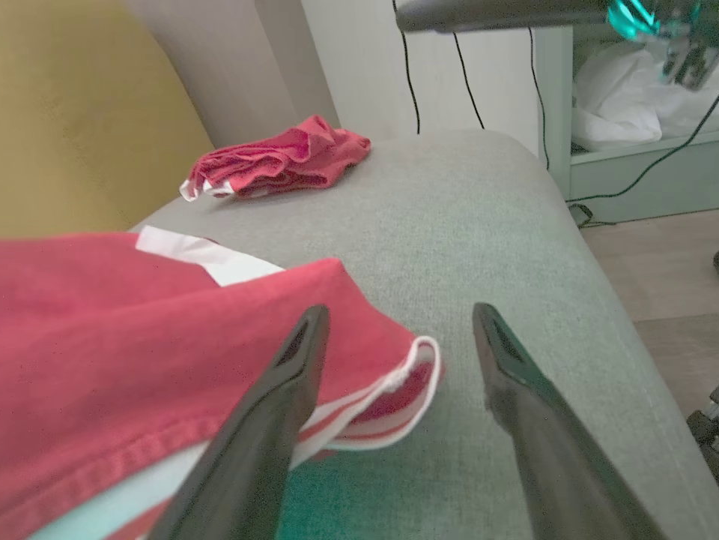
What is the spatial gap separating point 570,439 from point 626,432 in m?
0.079

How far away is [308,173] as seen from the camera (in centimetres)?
34.2

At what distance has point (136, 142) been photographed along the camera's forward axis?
0.597m

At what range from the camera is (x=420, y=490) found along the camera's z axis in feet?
0.368

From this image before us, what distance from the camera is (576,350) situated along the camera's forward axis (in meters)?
0.141

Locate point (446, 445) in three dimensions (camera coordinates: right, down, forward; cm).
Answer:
(3.0, 6.1, 12.2)

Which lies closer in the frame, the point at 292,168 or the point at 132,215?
the point at 292,168

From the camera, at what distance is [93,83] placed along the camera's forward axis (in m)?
0.549

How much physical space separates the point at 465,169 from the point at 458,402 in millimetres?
234

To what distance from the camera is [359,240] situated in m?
0.250

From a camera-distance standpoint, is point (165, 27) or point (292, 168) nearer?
point (292, 168)

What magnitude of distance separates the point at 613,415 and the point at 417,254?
130 mm

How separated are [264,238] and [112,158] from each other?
42.7cm

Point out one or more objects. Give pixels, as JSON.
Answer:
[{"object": "garment", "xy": [70, 338]}]

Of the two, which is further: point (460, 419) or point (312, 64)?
point (312, 64)

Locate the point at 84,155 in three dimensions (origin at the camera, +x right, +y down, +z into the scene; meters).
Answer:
(-0.391, -0.163, 0.558)

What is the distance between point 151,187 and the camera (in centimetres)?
61.6

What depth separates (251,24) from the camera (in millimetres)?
694
